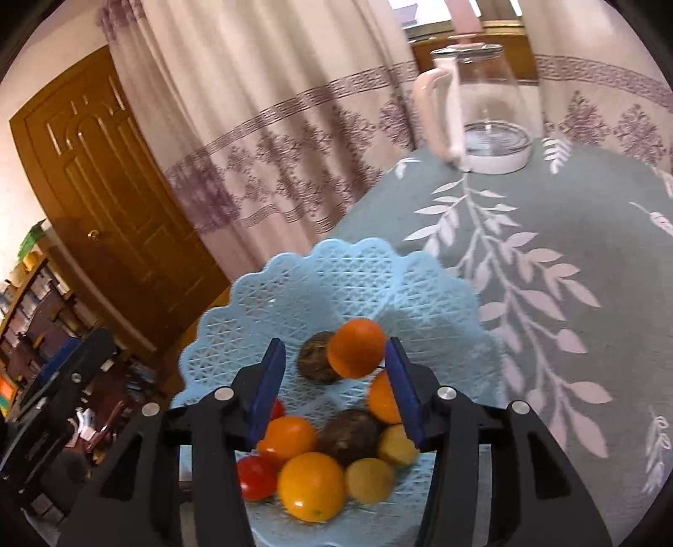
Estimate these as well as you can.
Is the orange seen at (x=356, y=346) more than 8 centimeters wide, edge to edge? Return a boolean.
false

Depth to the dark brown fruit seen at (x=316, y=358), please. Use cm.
about 17.6 centimeters

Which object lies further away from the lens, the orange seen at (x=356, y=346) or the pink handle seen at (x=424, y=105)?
the pink handle

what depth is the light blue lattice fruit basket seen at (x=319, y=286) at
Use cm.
about 22.2 centimeters

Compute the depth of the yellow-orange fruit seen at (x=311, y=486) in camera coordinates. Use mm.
about 96 millimeters

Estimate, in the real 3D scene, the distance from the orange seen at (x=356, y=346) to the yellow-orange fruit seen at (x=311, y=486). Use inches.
about 3.3 inches

